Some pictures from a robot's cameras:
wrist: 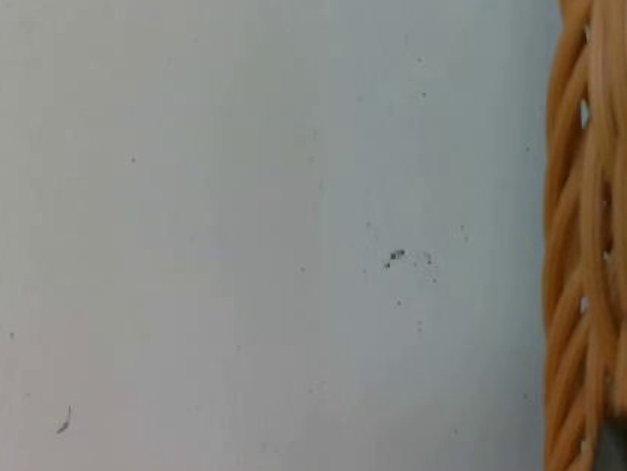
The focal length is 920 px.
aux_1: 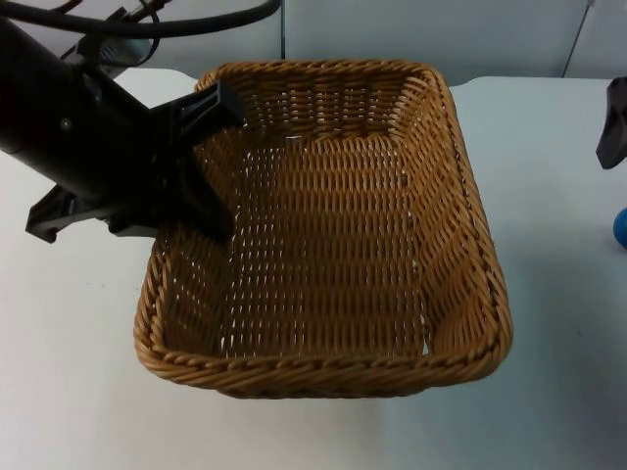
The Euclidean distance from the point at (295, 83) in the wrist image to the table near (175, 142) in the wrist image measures 0.04 m.
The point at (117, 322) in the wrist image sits 0.21 m from the camera.
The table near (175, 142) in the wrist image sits 0.22 m from the camera.
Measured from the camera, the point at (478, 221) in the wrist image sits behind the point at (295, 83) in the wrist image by 0.04 m.
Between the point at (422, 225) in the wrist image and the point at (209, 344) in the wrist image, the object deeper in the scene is the point at (422, 225) in the wrist image.
